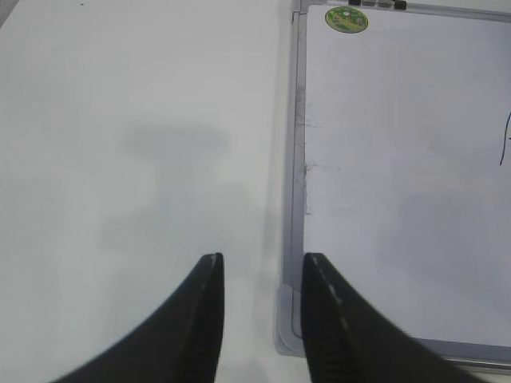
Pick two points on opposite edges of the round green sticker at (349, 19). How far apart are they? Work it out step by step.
Actual size ≈ 4.9 cm
Opposite edges: (326, 19), (367, 19)
Apparent size = 367 - 326 = 41 px
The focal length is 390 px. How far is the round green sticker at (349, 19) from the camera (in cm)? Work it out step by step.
Depth = focal length × actual size / apparent size = 390 × 4.9 / 41 = 46.6 cm
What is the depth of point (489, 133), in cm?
37.9
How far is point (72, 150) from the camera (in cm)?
34.2
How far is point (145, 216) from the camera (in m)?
0.31
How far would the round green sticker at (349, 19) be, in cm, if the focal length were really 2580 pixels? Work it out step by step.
Depth = focal length × actual size / apparent size = 2580 × 4.9 / 41 = 308.3 cm
